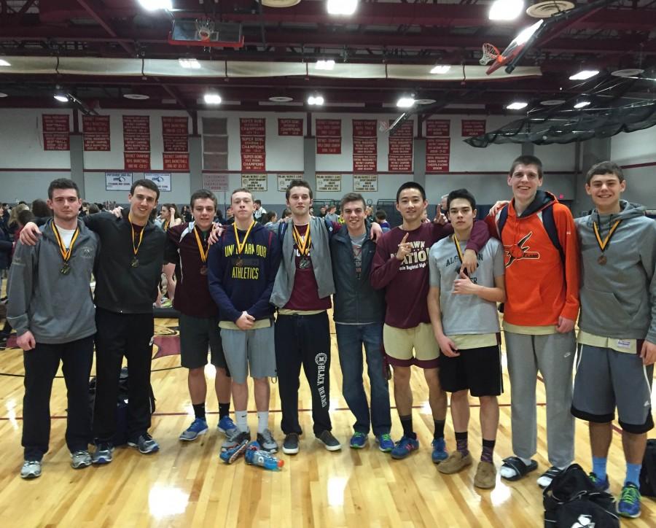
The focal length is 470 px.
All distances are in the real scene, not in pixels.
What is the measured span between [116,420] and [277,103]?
14.5m

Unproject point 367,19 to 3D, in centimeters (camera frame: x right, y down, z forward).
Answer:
(73, -450, 866)

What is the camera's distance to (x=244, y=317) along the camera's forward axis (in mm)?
3195

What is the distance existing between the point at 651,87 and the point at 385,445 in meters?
11.0

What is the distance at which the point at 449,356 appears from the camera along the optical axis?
9.89 ft

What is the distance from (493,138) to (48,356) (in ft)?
41.0

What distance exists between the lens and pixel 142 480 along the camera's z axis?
304 centimetres

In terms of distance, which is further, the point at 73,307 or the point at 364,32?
the point at 364,32

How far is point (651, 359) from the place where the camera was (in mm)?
2535

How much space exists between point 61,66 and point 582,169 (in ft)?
55.0

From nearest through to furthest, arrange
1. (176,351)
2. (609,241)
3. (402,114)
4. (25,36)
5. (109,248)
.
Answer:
(609,241) → (109,248) → (176,351) → (25,36) → (402,114)

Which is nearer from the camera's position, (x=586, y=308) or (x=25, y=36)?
(x=586, y=308)

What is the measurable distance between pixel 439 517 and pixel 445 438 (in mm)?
1064

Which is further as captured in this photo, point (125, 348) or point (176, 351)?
point (176, 351)

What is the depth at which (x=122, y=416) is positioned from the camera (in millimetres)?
3555

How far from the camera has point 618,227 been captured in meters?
2.66

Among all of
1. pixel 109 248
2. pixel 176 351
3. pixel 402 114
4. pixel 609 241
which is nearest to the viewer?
pixel 609 241

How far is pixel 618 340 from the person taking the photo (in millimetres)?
2633

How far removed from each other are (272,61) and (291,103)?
18.4 ft

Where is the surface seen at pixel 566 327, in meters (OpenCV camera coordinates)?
(1.40, 0.37, 2.76)

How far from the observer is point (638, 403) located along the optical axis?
260cm

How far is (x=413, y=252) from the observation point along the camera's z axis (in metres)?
3.20

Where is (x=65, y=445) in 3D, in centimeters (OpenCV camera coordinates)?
(-197, 136, 353)
